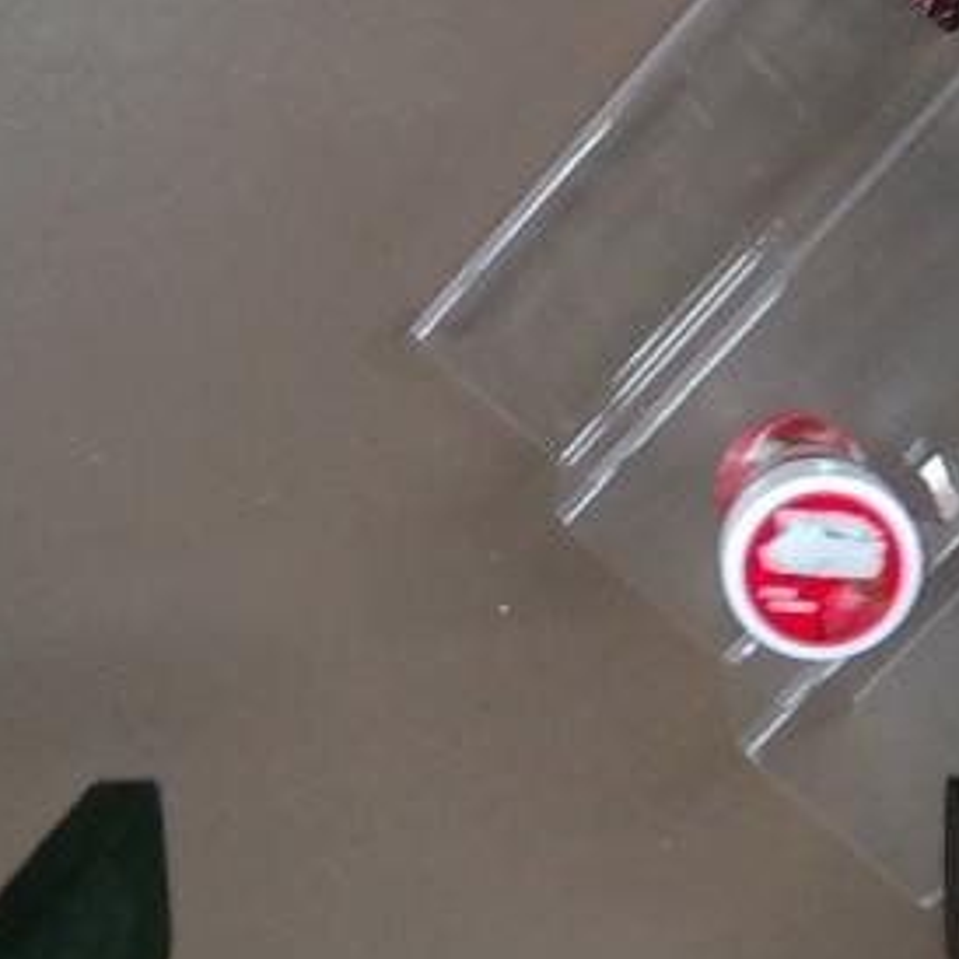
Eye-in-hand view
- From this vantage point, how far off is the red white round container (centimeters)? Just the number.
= 37.1
